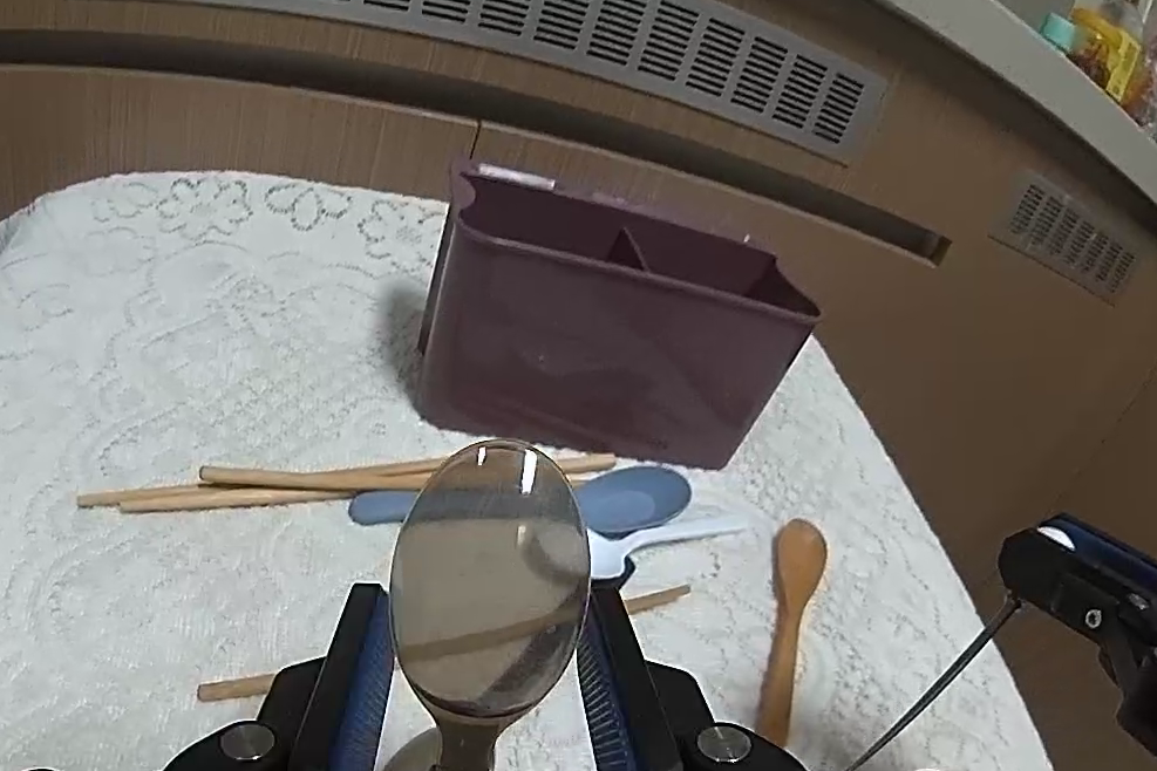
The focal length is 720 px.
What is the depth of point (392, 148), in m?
0.479
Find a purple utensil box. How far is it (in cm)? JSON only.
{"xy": [592, 322], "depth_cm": 32.1}
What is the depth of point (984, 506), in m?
0.822
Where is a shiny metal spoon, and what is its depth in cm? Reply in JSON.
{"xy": [488, 586], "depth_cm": 12.5}
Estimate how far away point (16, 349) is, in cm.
31.5
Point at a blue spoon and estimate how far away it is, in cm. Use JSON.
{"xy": [625, 502], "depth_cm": 33.5}
